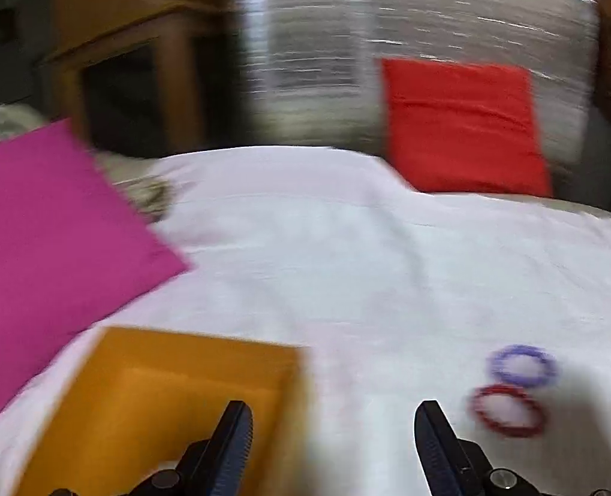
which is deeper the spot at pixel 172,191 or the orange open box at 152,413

spot at pixel 172,191

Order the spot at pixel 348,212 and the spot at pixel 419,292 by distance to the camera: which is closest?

spot at pixel 419,292

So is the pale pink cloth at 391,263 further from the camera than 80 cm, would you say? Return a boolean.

false

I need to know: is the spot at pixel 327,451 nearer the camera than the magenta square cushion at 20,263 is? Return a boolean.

true

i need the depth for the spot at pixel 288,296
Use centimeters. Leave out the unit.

41.7

